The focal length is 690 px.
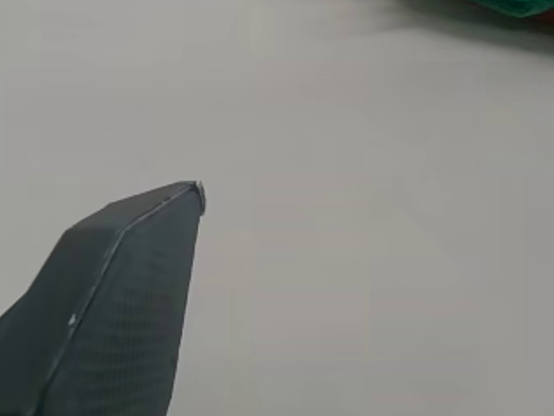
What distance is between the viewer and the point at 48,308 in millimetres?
68

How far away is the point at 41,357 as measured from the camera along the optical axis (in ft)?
0.206

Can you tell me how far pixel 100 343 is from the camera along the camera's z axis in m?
0.069

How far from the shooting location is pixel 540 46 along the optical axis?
0.354 metres

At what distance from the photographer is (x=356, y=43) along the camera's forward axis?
1.086 ft

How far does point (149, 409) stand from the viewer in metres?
0.080

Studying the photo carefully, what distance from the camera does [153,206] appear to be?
87mm
